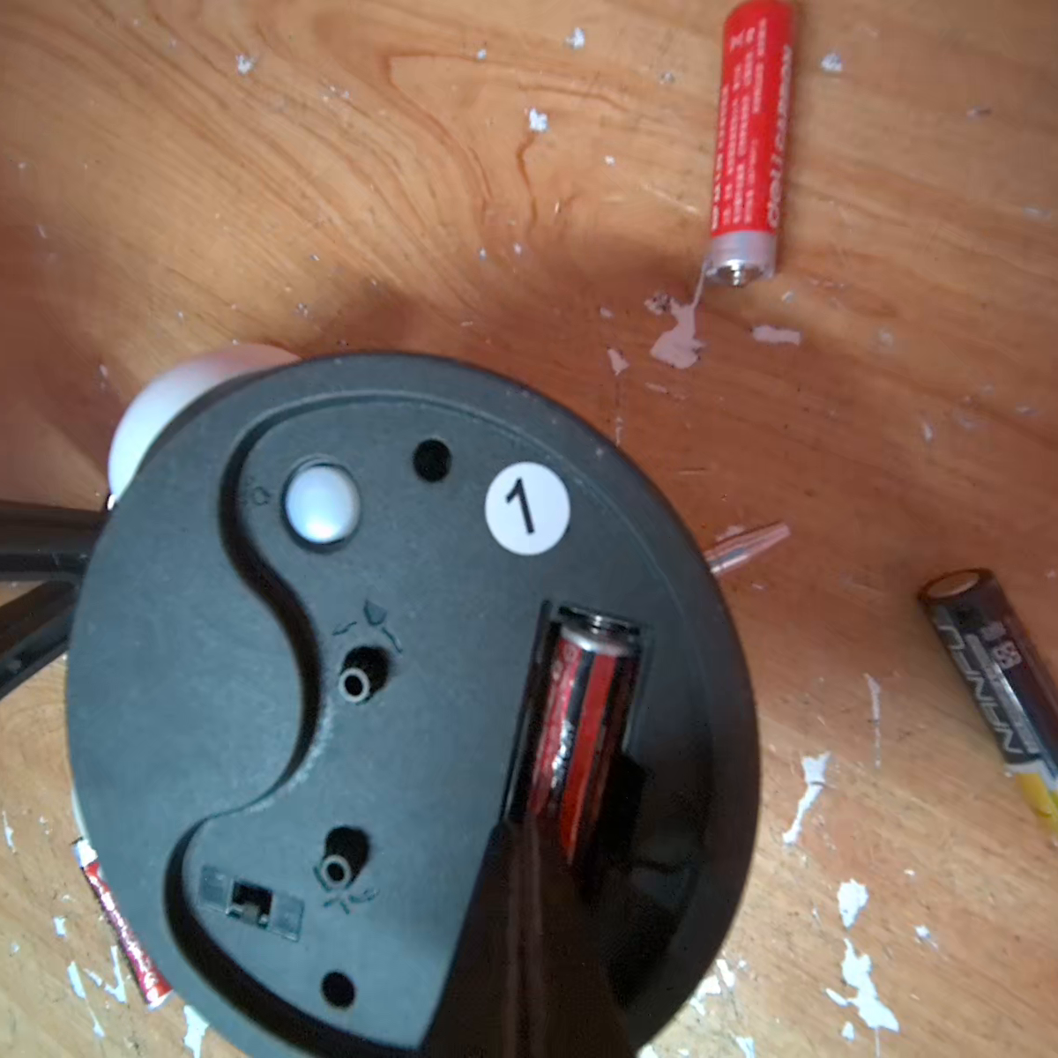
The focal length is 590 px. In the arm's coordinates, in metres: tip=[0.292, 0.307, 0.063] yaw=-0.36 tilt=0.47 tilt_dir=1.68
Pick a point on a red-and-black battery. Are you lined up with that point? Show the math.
Red-and-black battery: pixel (581, 715)
Going straight down, the gripper lands at: (574, 730)
Offset right in the image ~ 0.008 m
Offset up in the image ~ 0.023 m
Image right, in the arm's axes = (cos(yaw), sin(yaw)) = (cos(-0.36), sin(-0.36)) = (0.936, -0.352)
Image up, in the arm's axes = (-sin(yaw), cos(yaw)) = (0.352, 0.936)
Move = offset right * image right + offset up * image up = 0.008 * (0.936, -0.352) + 0.023 * (0.352, 0.936) = (0.016, 0.019) m
New position = tip + move = (0.292, 0.307) + (0.016, 0.019) = (0.308, 0.326) m
Length of the move = sqrt(0.016**2 + 0.019**2) = 0.025 m
Lined up (within 0.02 m)? 0.025 >= 0.02, so no
